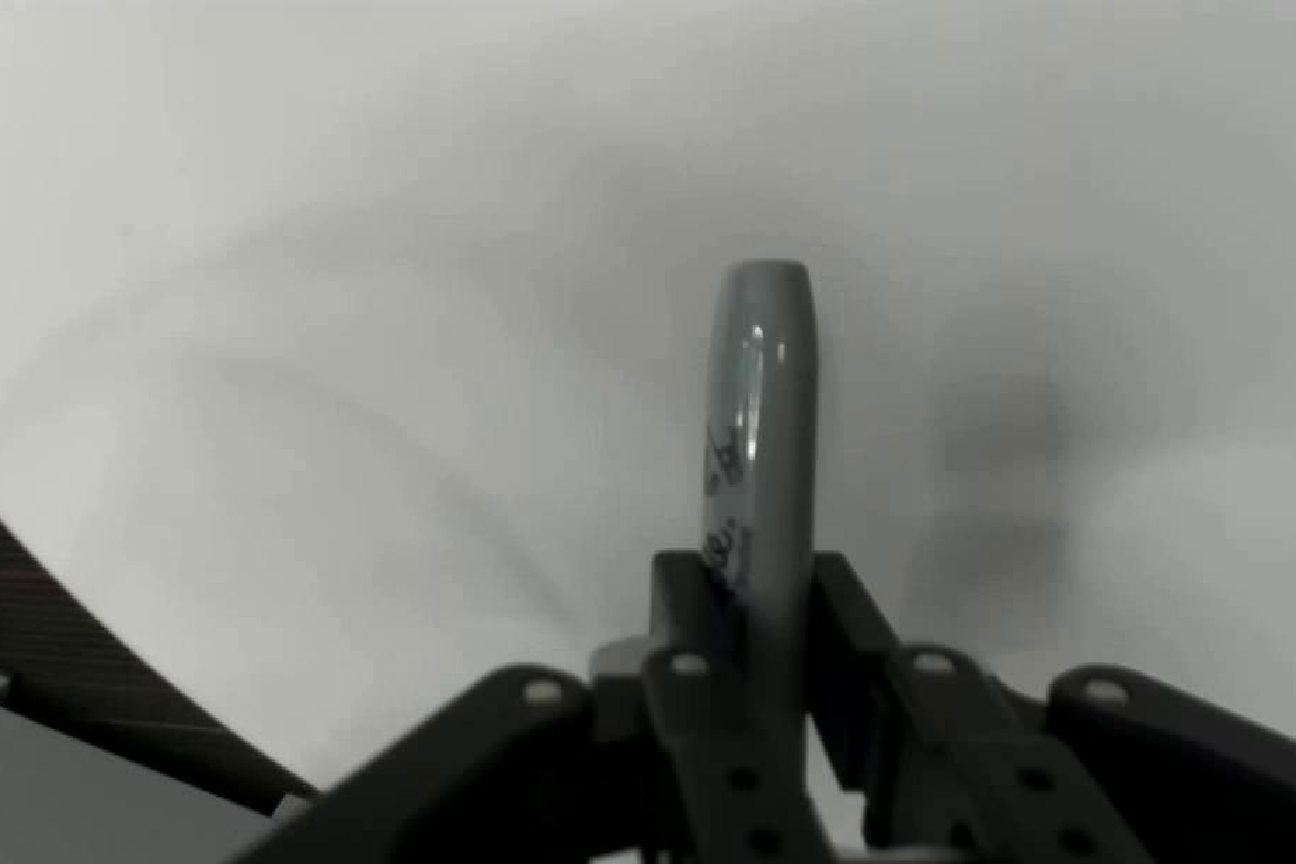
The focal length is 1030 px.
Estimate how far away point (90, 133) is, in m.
0.22
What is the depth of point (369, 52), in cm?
20.6
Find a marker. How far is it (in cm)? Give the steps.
Position in the image: (760, 352)
Endpoints: (705, 498), (813, 501)
Apparent span = √((813 - 705)² + (501 - 498)²) = 108 px
Actual span ≈ 1.6 cm
Distance = focal length · actual span / apparent span = 1030 · 1.6 / 108 = 15.3 cm
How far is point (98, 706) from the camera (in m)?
1.15
